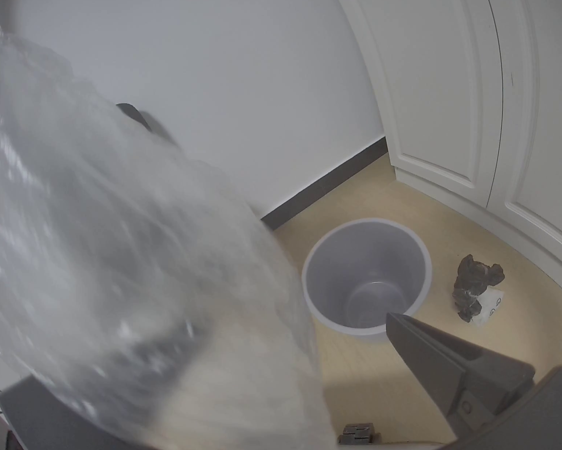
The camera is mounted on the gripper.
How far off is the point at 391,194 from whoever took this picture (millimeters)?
680 millimeters
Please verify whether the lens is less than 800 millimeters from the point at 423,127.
yes
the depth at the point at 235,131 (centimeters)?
63.5 centimeters
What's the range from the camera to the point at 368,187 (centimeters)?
77.3 centimeters
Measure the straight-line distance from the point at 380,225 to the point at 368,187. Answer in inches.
19.4 inches
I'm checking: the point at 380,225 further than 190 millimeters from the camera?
yes
